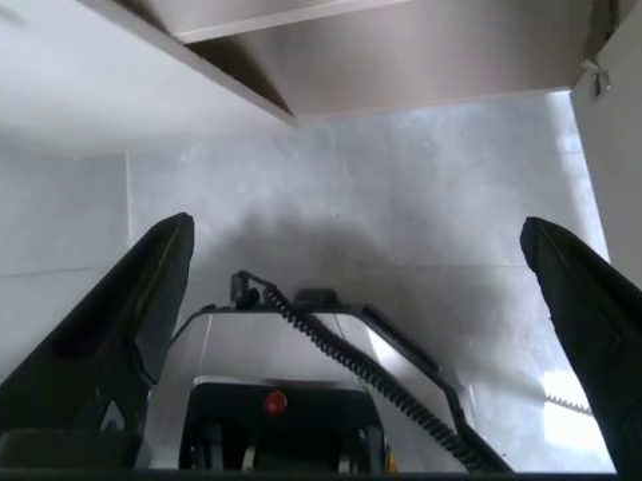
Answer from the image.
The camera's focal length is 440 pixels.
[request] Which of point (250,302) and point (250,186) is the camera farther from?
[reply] point (250,186)
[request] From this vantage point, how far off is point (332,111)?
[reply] ~631 mm
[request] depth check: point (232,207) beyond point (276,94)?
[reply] yes
